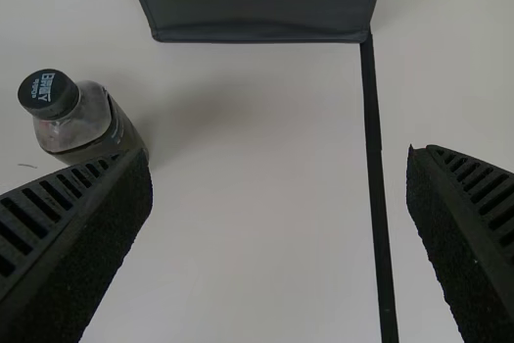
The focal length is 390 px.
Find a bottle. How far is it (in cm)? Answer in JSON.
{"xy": [80, 123], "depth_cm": 32.6}
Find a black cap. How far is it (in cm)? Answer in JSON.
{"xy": [47, 93], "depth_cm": 30.1}
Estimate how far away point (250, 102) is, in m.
0.490
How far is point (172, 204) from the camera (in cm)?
42.9
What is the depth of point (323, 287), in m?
0.399
